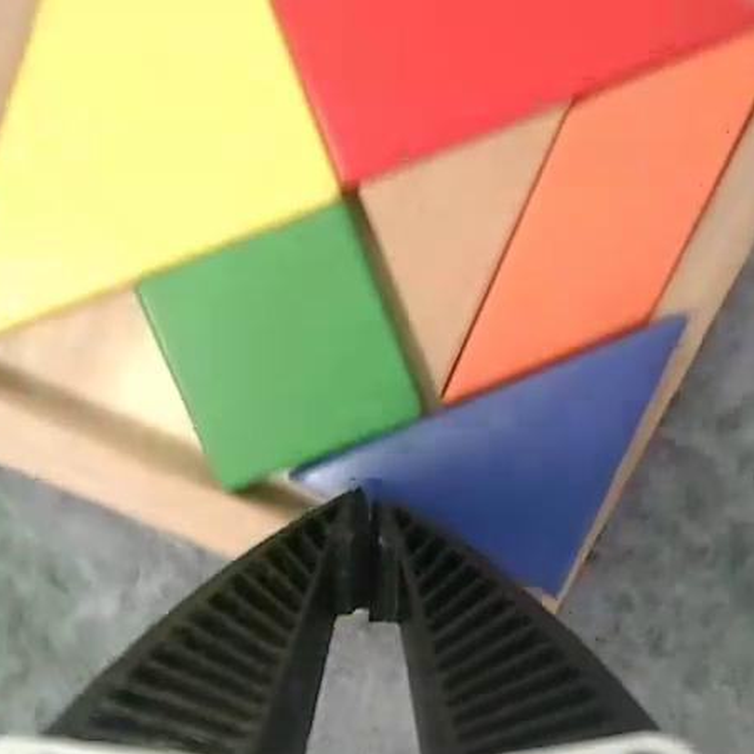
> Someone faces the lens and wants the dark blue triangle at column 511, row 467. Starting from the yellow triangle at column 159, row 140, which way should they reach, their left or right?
left
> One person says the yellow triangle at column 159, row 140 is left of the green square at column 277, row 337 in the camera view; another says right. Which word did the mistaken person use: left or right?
right
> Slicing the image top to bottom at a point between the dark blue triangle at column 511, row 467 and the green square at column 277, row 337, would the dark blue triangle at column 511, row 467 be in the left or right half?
right
